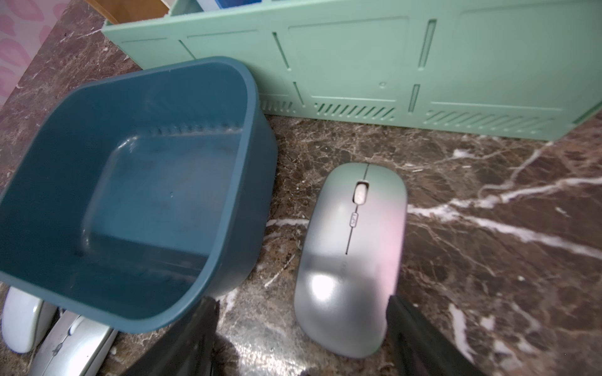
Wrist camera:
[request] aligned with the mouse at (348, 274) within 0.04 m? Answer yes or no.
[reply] yes
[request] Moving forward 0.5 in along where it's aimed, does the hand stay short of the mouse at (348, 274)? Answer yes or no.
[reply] yes
